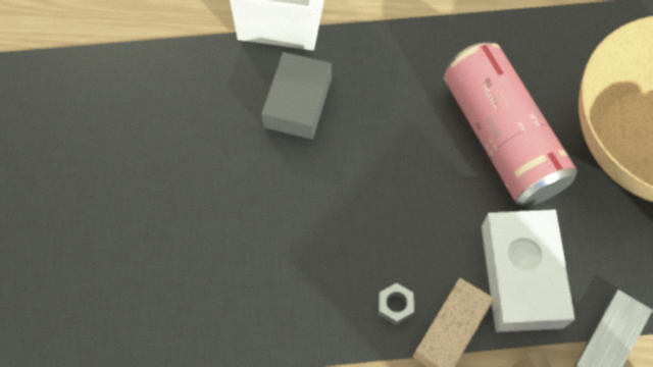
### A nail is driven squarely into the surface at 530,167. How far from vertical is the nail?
approximately 31 degrees

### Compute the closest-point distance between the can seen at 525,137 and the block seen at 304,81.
approximately 96 mm

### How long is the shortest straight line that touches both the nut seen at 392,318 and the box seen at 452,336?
approximately 17 mm

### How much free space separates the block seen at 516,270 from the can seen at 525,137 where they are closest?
approximately 9 mm

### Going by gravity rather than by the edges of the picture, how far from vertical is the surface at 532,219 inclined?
approximately 90 degrees

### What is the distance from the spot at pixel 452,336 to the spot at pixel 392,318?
approximately 47 mm

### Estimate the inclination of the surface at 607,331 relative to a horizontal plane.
approximately 0 degrees

